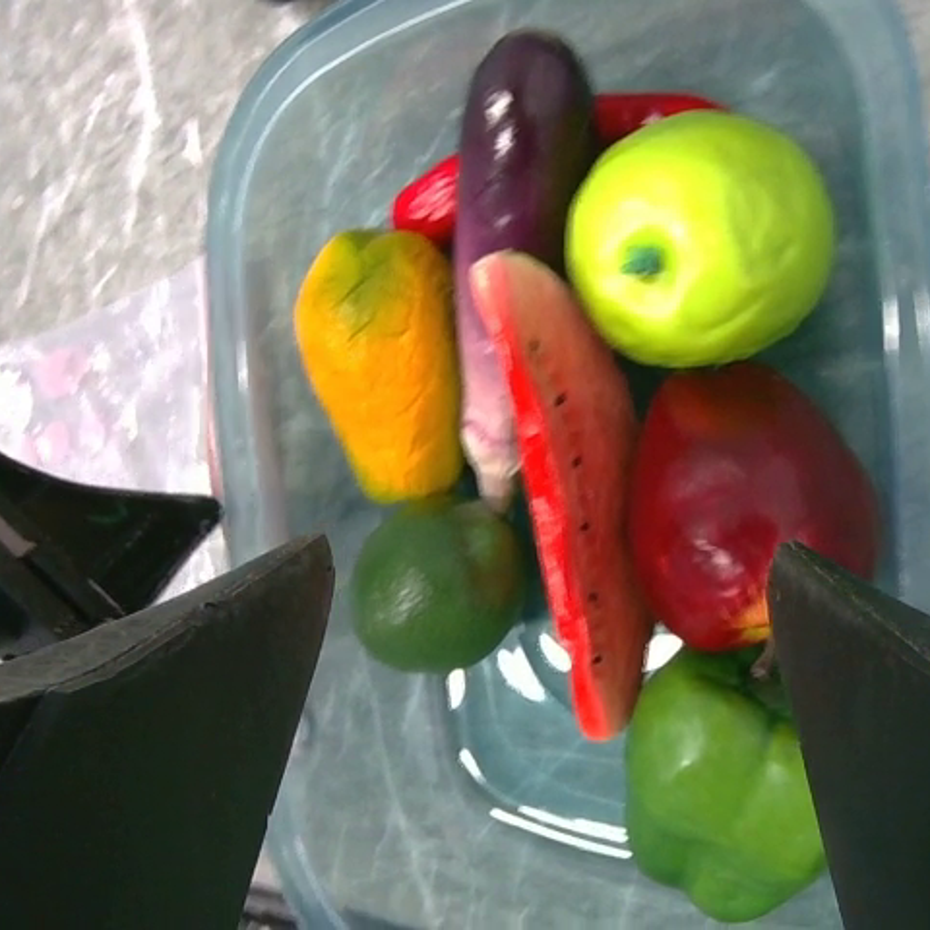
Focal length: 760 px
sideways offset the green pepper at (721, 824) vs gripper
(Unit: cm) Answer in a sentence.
The left-right offset of the green pepper at (721, 824) with respect to the end effector is 4.9 cm to the right.
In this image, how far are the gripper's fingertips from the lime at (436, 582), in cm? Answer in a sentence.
The Euclidean distance from the gripper fingertips to the lime at (436, 582) is 13.5 cm.
